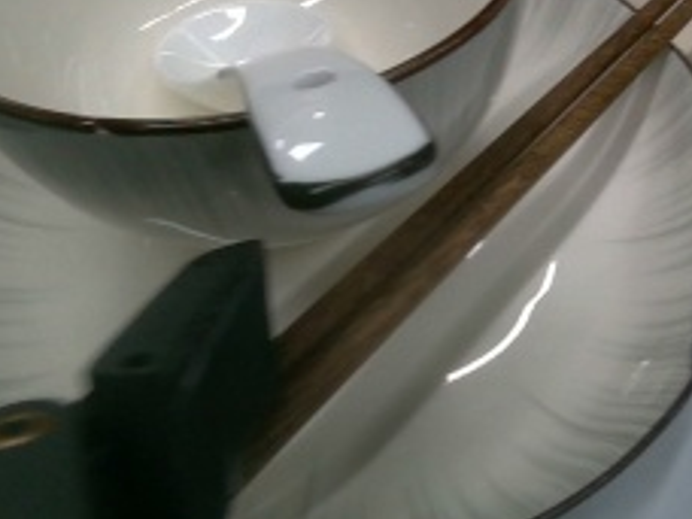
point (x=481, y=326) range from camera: 5.9 in
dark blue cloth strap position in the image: can't see any dark blue cloth strap
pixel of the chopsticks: (x=508, y=165)
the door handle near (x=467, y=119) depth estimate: not in view
